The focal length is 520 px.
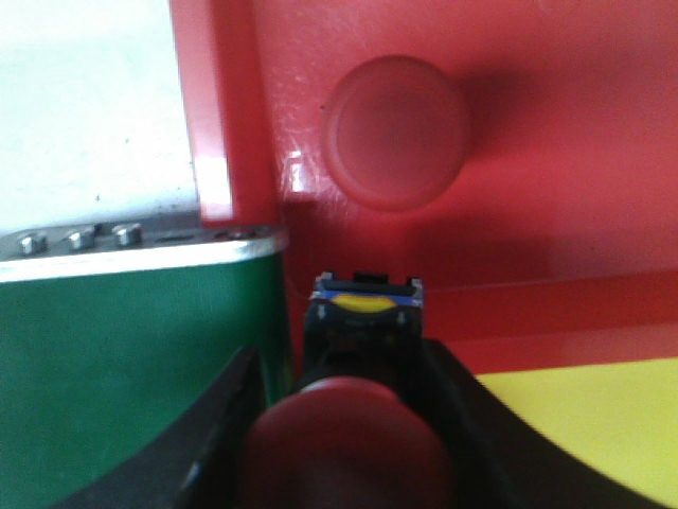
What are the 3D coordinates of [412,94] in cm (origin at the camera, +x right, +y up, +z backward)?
(1.9, 3.6, -13.0)

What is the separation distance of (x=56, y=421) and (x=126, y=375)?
0.03m

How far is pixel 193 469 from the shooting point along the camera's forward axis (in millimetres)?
70

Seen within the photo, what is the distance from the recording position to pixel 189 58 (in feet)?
0.56

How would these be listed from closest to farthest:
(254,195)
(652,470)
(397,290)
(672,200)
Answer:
(397,290)
(254,195)
(672,200)
(652,470)

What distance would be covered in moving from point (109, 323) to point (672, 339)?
0.617 ft

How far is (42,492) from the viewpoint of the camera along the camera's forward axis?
15.8 cm

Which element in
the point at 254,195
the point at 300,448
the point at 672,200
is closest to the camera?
the point at 300,448

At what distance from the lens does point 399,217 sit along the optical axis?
209mm

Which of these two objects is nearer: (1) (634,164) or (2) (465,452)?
(2) (465,452)

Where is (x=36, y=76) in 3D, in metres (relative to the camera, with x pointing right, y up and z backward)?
(-0.116, 0.064, -0.204)

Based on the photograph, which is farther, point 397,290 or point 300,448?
point 397,290

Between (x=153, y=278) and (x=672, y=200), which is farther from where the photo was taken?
(x=672, y=200)

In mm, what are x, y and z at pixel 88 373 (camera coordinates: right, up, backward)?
(-71, -38, -150)

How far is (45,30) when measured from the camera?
0.659ft

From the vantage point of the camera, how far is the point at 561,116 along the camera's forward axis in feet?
0.66

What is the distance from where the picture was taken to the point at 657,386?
8.82 inches

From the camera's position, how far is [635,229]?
0.21 m

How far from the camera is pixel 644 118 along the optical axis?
0.663ft

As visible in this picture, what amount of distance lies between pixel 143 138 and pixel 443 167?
0.13 metres

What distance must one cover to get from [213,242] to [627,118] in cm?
16.4

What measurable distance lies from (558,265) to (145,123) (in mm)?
175

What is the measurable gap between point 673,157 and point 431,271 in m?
0.10
